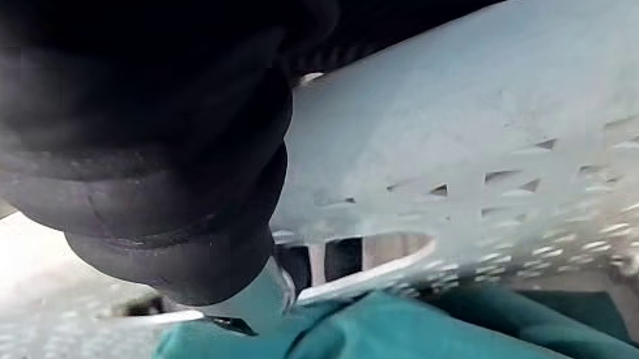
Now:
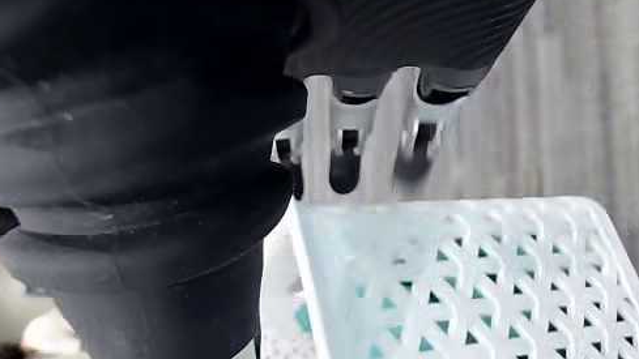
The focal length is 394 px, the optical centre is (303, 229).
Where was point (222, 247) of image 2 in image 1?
on the gripper
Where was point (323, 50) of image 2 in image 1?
on the gripper
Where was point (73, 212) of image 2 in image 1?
on the gripper
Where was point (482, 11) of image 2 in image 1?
on the gripper
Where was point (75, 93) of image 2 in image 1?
on the gripper
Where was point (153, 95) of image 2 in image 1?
on the gripper
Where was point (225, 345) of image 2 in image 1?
on the gripper
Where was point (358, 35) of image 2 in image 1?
on the gripper
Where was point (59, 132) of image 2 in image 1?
on the gripper
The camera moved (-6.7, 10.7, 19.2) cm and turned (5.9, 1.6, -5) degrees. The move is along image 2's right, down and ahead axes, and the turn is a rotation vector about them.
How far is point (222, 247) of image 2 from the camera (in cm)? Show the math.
In image 1: it moves with the camera, so can't triangulate
Depth ≈ 6.3 cm
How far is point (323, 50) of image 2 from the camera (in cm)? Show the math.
In image 1: it moves with the camera, so can't triangulate
Depth ≈ 7.9 cm
